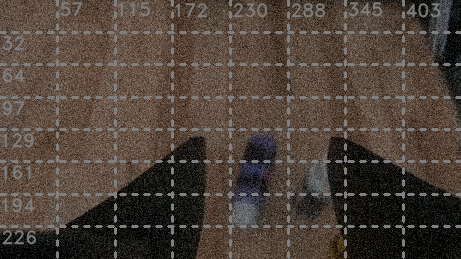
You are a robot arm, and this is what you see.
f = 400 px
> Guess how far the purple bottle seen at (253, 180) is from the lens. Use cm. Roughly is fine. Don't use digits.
Forty centimetres.
